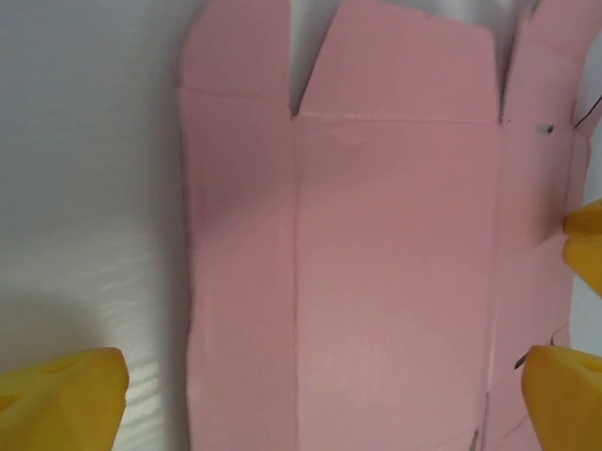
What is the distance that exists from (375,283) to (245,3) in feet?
0.340

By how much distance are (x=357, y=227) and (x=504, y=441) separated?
20.6 cm

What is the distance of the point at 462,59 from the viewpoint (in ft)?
0.562

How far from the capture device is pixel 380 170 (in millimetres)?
149

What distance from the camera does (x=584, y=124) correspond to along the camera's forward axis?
0.884 ft

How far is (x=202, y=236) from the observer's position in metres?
0.110

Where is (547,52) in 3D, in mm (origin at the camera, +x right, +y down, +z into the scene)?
(134, -94, 217)

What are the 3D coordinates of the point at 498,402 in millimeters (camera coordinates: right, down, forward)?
(118, 105, 244)

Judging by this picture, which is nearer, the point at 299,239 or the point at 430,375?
the point at 299,239

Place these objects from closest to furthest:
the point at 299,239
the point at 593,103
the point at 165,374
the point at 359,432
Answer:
the point at 165,374 → the point at 299,239 → the point at 359,432 → the point at 593,103

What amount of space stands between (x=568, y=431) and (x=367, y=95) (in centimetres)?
10.8

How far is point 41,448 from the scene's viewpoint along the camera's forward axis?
0.069 m

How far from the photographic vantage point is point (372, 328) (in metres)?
0.159

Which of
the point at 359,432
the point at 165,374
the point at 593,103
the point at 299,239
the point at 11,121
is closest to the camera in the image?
the point at 11,121

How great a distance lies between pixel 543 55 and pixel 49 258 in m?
0.244

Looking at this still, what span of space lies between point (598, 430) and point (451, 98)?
134mm

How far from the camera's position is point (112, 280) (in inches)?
3.84

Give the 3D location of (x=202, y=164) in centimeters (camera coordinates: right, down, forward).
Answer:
(-2.6, -1.6, 10.7)

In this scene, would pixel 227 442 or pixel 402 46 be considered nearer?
pixel 227 442

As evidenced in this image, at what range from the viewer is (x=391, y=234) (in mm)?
158

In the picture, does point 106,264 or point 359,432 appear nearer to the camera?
point 106,264

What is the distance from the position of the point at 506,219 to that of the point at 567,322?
5.72 inches

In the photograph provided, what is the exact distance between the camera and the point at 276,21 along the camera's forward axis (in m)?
0.115
